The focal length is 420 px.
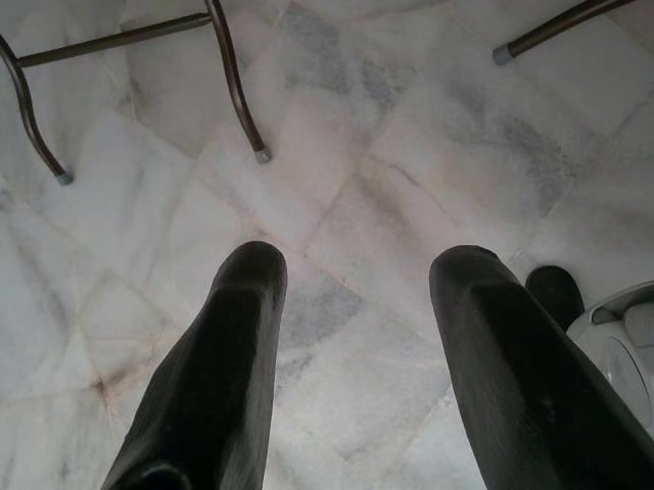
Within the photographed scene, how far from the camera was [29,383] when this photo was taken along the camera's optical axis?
2.986 feet

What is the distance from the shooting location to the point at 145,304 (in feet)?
2.630

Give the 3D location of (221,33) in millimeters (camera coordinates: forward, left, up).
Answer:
(608, 157, 310)

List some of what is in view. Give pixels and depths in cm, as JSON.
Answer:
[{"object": "pale marble floor", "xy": [358, 173], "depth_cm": 66.9}]

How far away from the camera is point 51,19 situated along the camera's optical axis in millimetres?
891

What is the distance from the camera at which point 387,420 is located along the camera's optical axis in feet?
2.130

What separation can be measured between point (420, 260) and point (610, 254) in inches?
10.17

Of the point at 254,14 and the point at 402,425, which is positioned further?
the point at 254,14

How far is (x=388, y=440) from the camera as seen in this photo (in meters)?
0.648

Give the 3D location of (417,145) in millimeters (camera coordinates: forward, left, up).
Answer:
(644, -138, 153)

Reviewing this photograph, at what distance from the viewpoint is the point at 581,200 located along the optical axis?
58.1 centimetres

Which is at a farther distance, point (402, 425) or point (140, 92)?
point (140, 92)

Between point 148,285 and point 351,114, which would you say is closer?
point 351,114

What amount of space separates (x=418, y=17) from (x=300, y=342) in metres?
0.551

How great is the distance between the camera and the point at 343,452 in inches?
26.44

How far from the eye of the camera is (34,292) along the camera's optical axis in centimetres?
90.2

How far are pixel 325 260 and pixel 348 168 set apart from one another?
154 mm

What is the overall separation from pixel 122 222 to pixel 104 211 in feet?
0.163
